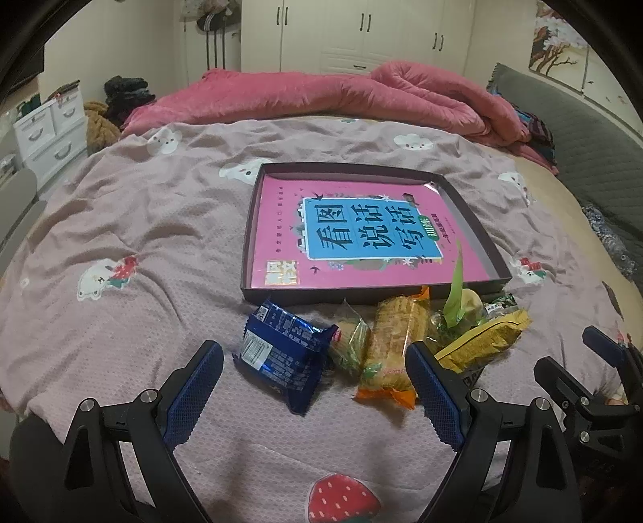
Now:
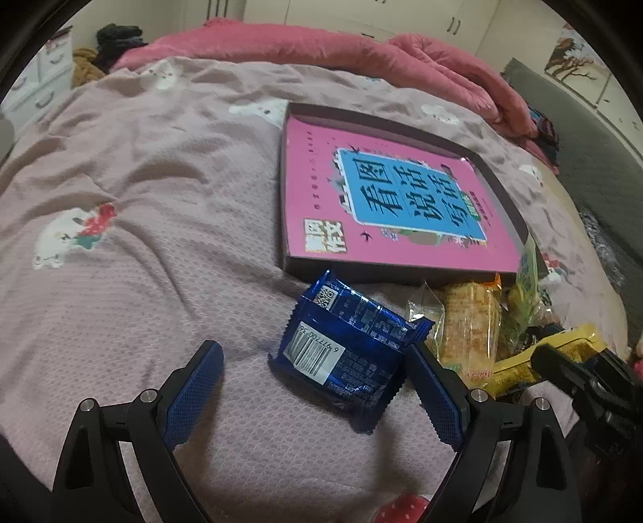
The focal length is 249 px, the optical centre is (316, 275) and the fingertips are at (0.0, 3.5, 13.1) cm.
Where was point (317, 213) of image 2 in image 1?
[278, 256]
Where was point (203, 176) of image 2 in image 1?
[198, 234]
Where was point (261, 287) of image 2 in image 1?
[230, 310]
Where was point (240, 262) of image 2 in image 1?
[216, 294]
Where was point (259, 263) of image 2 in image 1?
[227, 294]
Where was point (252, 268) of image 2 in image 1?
[224, 297]
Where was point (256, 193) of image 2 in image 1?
[234, 245]
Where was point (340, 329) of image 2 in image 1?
[269, 333]
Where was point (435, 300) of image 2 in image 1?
[353, 312]
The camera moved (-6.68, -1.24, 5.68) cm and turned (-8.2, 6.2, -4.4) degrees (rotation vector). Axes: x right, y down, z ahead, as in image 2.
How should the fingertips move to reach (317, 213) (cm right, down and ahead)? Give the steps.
Same point in image 1: (278, 256)
Lens distortion: small
Without the rotation = (278, 256) rotated by (8.2, -6.2, 4.4) degrees = (252, 215)
Parallax in x = 252 - 317 = -65 px
Pixels from centre = 252 - 316 = -64 px
Depth = (focal length * move right - pixels from centre * move ahead) / parallax = (249 * (-6.68) - (-64) * 5.68) / (-65) = (-1663.32 - (-363.52)) / (-65) = -1299.8 / (-65) = 20.0 cm
Right of the camera = (x - centre x) * depth / focal length = (317 - 316) * 20.0 / 249 = 0.1 cm
Down from the camera = (y - centre y) * depth / focal length = (213 - 275) * 20.0 / 249 = -5.0 cm
Offset = (right, down, depth) - fingertips = (0.1, -5.0, 20.0) - (0.0, 3.5, 13.1) = (0.1, -8.5, 6.9) cm
Between the fingers? no
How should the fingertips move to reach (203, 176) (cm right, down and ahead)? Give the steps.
Same point in image 1: (198, 234)
Lens distortion: large, but it mostly cancels out here
Without the rotation = (198, 234) rotated by (8.2, -6.2, 4.4) degrees = (163, 181)
Parallax in x = 163 - 203 = -40 px
Pixels from centre = 163 - 316 = -153 px
Depth = (focal length * move right - pixels from centre * move ahead) / parallax = (249 * (-6.68) - (-153) * 5.68) / (-40) = (-1663.32 - (-869.04)) / (-40) = -794.28 / (-40) = 19.9 cm
Right of the camera: about -10.5 cm
Down from the camera: about -9.1 cm
Offset = (right, down, depth) - fingertips = (-10.5, -9.1, 19.9) - (0.0, 3.5, 13.1) = (-10.5, -12.6, 6.8) cm
Between the fingers? no
